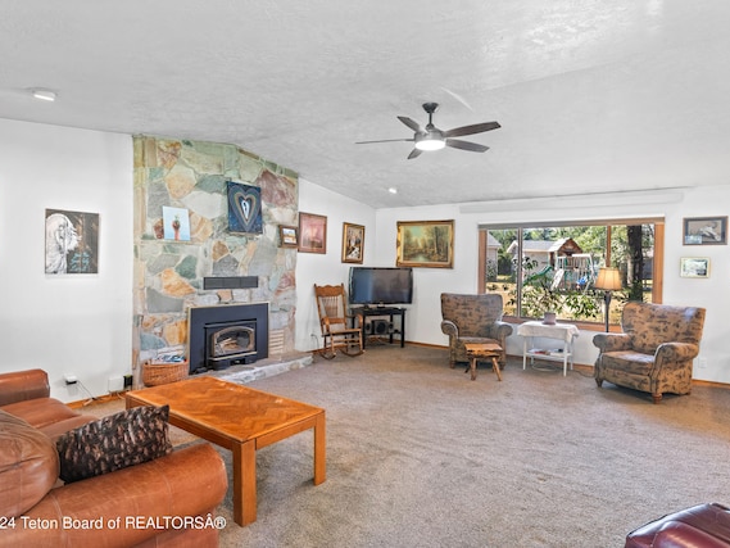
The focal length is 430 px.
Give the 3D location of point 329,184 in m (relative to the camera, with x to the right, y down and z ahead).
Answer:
(-0.54, -1.36, 6.47)

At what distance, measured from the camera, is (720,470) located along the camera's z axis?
2819 mm

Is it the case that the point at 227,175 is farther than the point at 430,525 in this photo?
Yes

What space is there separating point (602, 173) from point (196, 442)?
4901 millimetres

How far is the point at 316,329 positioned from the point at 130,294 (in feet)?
9.06

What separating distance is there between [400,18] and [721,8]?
1.67 m

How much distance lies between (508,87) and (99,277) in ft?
13.6

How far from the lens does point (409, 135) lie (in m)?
4.35

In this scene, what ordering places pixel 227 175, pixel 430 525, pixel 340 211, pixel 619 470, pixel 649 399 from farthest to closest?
pixel 340 211 > pixel 227 175 > pixel 649 399 > pixel 619 470 > pixel 430 525

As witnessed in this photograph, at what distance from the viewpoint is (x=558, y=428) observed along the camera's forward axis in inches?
141

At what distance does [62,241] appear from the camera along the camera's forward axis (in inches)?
158

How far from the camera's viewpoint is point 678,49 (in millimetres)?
2596

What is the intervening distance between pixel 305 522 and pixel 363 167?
4.29 meters

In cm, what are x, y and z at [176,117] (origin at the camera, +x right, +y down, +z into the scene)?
(-172, -143, 395)

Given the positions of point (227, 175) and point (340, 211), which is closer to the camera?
point (227, 175)

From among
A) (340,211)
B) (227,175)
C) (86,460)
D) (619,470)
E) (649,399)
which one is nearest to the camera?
(86,460)

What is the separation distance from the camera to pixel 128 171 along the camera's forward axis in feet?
14.6

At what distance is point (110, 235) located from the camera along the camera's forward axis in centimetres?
434

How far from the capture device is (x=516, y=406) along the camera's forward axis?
13.6 feet

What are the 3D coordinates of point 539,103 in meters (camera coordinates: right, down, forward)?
(1.45, -1.41, 3.48)

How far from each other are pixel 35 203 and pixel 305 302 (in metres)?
3.43

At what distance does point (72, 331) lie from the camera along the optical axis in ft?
13.5
